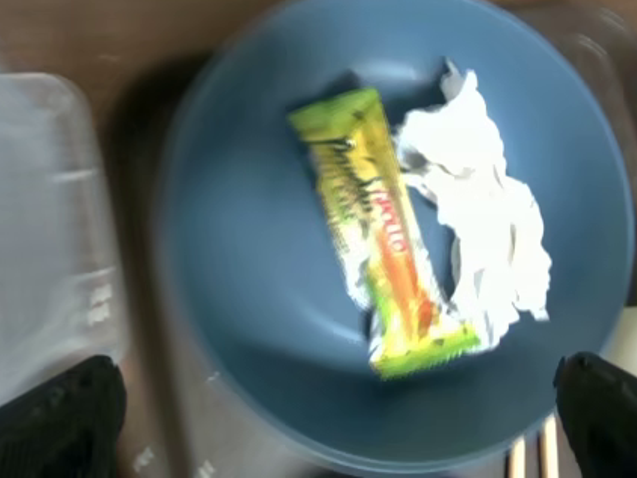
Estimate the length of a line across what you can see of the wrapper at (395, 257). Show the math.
True size ≈ 13.0 cm
Edges: (341, 95), (432, 366)
Size in the image = sqrt((432 - 341)^2 + (366 - 95)^2) = 286 px
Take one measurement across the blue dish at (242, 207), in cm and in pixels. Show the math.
True size ≈ 19.5 cm
Edges: (234, 383), (562, 55)
Size in the image = sqrt((562 - 234)^2 + (383 - 55)^2) = 464 px
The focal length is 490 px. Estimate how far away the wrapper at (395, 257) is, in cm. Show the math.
Depth = focal length * true size / size in the image = 490 * 13.0 / 286 = 22.3 cm
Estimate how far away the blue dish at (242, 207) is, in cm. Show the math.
Depth = focal length * true size / size in the image = 490 * 19.5 / 464 = 20.6 cm
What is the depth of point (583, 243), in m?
0.22
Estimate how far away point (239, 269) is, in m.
0.22
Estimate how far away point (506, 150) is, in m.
0.24
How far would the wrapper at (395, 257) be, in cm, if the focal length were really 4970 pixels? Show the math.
Depth = focal length * true size / size in the image = 4970 * 13.0 / 286 = 225.9 cm
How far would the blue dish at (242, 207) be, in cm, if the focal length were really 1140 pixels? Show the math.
Depth = focal length * true size / size in the image = 1140 * 19.5 / 464 = 47.9 cm
